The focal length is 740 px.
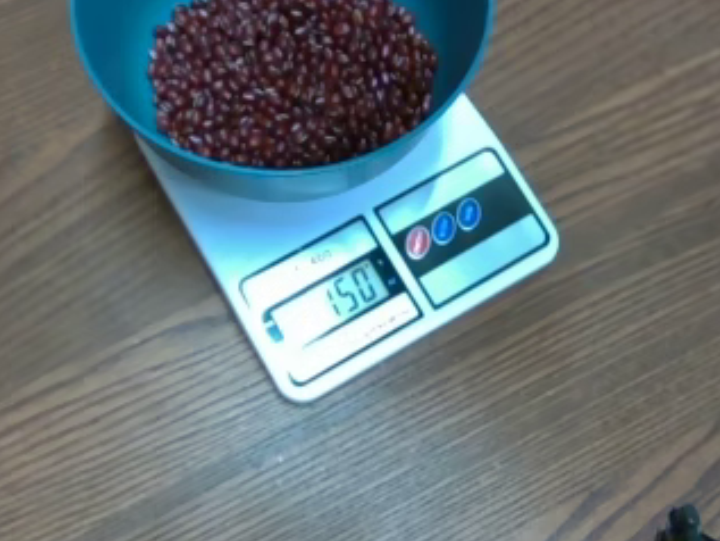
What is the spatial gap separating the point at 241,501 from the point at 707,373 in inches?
8.91

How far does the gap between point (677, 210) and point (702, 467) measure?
5.04 inches

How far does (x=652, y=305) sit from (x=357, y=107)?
0.173m

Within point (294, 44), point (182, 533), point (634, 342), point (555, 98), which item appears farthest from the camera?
point (555, 98)

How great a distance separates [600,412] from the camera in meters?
0.349

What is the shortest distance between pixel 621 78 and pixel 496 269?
0.142m

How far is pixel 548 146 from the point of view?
39.6cm

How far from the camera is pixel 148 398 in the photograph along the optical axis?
0.335 m

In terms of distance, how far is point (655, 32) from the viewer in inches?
16.73

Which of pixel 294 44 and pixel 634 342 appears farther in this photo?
pixel 634 342

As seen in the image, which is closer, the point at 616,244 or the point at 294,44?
the point at 294,44

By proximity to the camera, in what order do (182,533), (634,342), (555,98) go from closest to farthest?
(182,533)
(634,342)
(555,98)

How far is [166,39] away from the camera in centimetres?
34.7

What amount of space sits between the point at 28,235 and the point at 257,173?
0.160m

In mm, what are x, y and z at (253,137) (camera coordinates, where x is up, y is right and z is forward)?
(57, -47, 320)

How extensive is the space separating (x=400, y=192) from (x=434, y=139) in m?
0.033

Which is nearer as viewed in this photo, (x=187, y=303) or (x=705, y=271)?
(x=187, y=303)

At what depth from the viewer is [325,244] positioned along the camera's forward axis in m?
0.345

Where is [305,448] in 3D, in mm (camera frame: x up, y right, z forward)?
(-81, -25, 333)

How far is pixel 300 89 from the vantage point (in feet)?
1.084

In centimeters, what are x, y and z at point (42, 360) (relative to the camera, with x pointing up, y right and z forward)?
(-4.2, -15.1, 33.8)

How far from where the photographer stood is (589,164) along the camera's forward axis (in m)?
0.394

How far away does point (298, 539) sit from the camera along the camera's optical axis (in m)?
0.319
